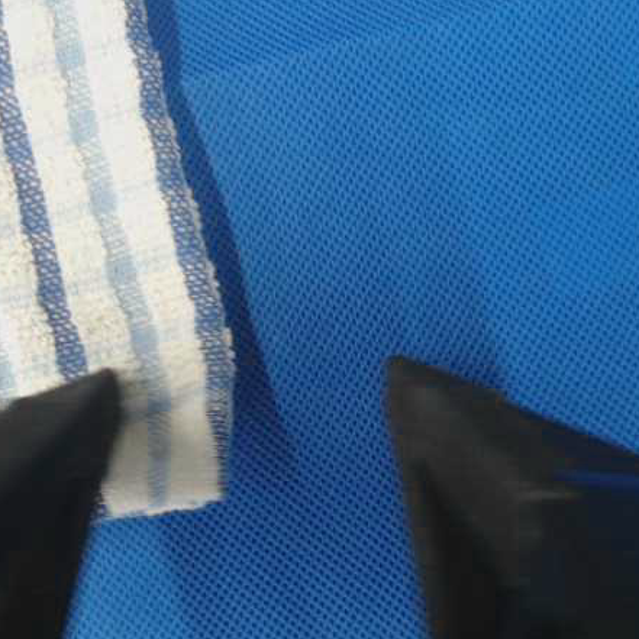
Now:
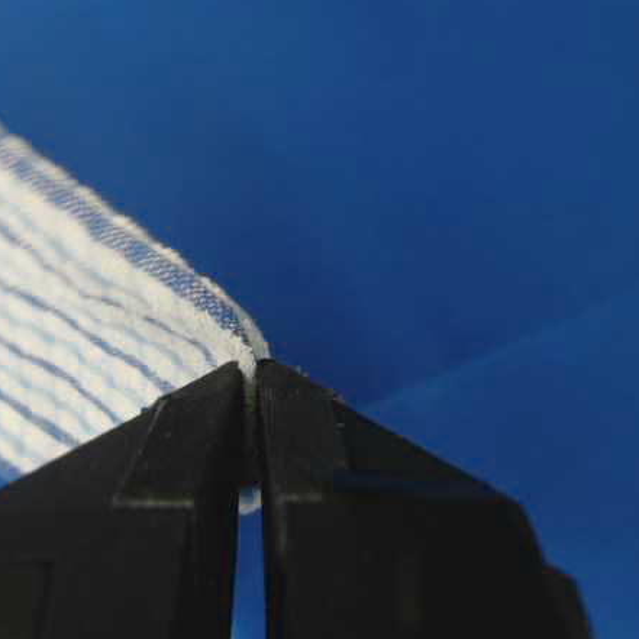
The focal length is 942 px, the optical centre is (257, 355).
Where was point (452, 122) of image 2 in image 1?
out of view
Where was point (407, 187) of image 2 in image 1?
out of view
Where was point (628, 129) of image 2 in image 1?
out of view
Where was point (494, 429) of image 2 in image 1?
out of view
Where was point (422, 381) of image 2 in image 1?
out of view
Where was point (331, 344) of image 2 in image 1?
out of view
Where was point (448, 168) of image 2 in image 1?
out of view
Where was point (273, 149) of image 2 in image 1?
out of view
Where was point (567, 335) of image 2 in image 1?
out of view
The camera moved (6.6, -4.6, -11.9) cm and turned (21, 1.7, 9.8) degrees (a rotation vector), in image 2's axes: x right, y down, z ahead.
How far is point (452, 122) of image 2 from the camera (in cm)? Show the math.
Match in image 1: out of view, so can't triangulate
Depth ≈ 35.7 cm
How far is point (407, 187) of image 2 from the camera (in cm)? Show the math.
Match in image 1: out of view, so can't triangulate
Depth ≈ 34.7 cm
